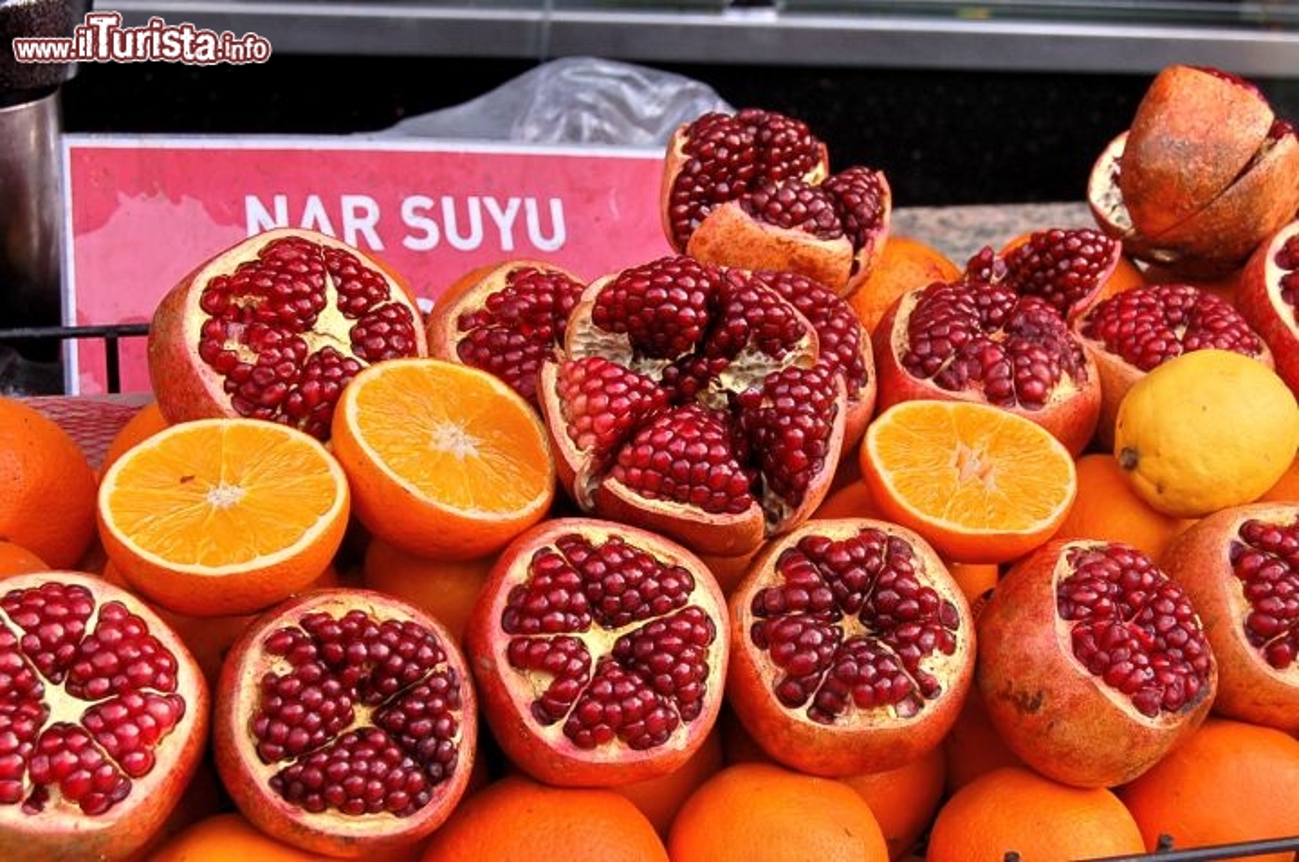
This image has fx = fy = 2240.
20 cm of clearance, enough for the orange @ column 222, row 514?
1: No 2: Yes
2
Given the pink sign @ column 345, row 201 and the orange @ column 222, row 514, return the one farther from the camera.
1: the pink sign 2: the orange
1
